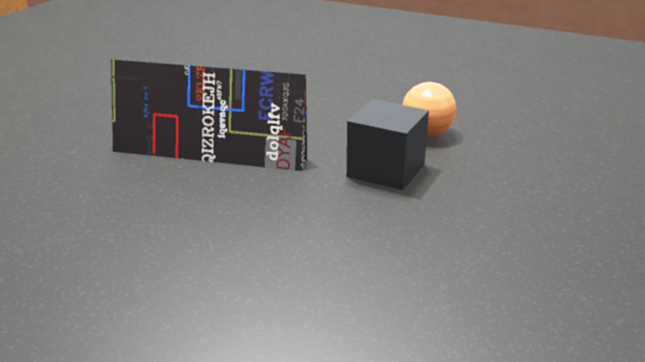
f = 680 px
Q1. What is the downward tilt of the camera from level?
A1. approximately 29 degrees

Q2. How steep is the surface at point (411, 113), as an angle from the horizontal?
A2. approximately 0 degrees

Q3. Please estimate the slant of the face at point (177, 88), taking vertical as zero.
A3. approximately 17 degrees

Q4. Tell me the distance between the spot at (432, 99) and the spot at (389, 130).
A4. approximately 0.075 m

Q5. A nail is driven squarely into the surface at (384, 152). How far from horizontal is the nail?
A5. approximately 0 degrees

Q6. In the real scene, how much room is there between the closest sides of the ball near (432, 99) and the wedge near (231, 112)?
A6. approximately 0.078 m

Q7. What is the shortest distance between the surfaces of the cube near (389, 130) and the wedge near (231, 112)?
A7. approximately 0.032 m

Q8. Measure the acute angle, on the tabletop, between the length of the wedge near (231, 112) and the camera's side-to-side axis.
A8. approximately 12 degrees

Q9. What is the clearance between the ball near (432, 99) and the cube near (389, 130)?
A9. approximately 0.027 m

